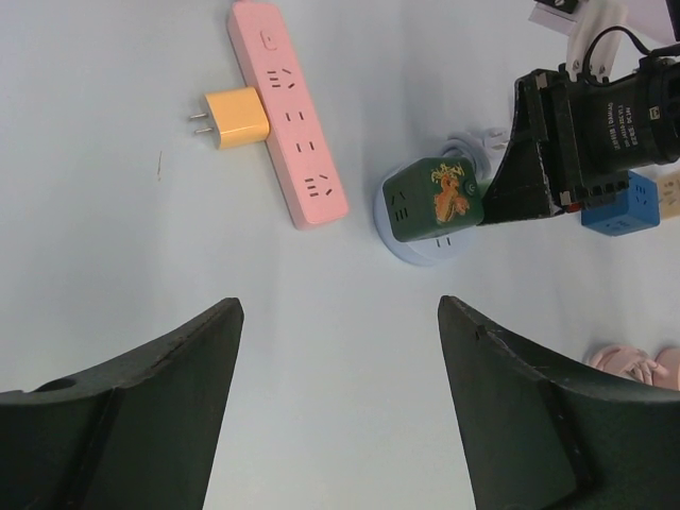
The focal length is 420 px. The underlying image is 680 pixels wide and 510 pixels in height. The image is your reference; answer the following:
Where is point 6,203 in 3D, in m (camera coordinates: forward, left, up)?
(0.282, 0.231, 0.038)

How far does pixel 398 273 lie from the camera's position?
396mm

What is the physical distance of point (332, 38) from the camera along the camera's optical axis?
16.55 inches

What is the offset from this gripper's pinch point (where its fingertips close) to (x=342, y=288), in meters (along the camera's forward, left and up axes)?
(0.221, -0.001, -0.009)

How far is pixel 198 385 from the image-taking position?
105 millimetres

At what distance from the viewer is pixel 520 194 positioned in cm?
31.3

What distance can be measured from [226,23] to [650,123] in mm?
345

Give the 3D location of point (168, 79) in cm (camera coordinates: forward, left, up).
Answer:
(34.4, 14.6, 15.0)

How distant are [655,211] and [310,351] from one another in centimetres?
44.5

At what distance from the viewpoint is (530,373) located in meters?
0.080

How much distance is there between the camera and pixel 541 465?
7.3 cm

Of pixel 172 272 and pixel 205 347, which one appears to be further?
pixel 172 272

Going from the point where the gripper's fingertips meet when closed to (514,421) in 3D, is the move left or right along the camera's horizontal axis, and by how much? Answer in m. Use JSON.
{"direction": "right", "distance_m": 0.037}

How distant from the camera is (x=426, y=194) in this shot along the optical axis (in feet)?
1.059

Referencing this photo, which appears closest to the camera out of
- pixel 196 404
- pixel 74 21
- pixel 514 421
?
pixel 514 421

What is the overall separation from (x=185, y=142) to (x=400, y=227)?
0.633 ft

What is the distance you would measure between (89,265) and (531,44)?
58.3 cm

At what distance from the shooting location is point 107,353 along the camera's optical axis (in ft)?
0.945

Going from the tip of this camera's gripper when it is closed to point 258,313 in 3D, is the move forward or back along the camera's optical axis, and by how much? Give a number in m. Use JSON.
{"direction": "forward", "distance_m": 0.186}

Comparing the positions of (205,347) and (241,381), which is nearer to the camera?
(205,347)

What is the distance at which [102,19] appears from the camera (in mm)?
332

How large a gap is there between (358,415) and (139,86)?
0.327 meters

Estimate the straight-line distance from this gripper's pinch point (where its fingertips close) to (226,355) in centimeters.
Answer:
4.2

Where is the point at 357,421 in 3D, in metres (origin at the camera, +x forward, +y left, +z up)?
(0.351, -0.012, -0.138)

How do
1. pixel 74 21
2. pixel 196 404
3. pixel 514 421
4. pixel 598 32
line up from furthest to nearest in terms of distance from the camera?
pixel 74 21 → pixel 598 32 → pixel 196 404 → pixel 514 421

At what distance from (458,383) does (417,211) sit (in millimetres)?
225

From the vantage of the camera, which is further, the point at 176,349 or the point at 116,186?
the point at 116,186
